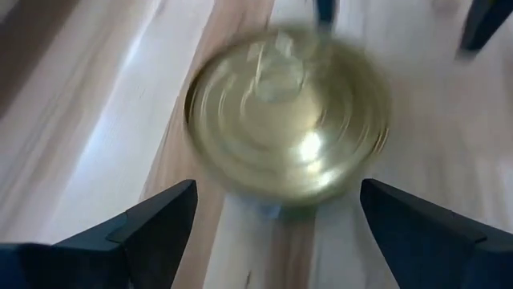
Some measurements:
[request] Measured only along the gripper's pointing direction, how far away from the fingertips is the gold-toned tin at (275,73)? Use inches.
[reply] Approx. 0.4 inches.
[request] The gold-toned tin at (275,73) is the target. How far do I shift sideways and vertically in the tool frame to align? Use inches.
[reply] Left by 0.1 inches, up by 1.9 inches.
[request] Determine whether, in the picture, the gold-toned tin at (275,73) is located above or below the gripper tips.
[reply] Above.
